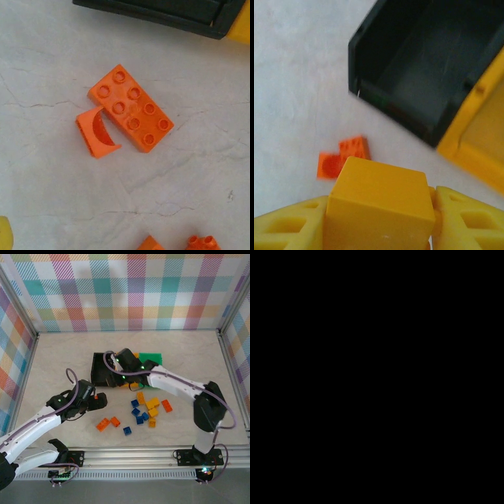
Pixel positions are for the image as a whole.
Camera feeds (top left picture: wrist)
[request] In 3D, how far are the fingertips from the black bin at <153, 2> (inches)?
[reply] 6.2
